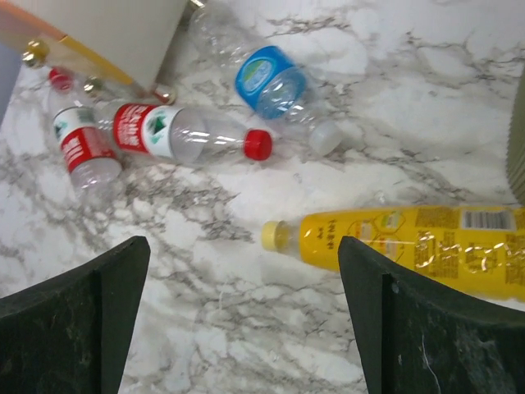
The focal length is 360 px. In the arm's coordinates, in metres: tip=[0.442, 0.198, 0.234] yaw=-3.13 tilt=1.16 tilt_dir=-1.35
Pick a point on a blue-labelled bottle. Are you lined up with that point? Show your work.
Blue-labelled bottle: pixel (271, 80)
Where the gripper would land if lowered vertically: (346, 264)
Gap right in the picture ≈ -0.047 m
Gap up in the picture ≈ 0.174 m
Picture right, in the arm's axes = (cos(yaw), sin(yaw)) = (cos(-3.13), sin(-3.13)) = (-1.000, -0.012)
Picture up, in the arm's axes = (-sin(yaw), cos(yaw)) = (0.012, -1.000)
Move = gap right × picture right + gap up × picture up = -0.047 × (-1.000, -0.012) + 0.174 × (0.012, -1.000) = (0.049, -0.173) m
Target = tip + move = (0.442, 0.198) + (0.049, -0.173) = (0.491, 0.025) m
Distance to move = √(0.049² + (-0.173)²) = 0.180 m
Lined up (within 0.02 m)? 0.180 ≥ 0.02, so no
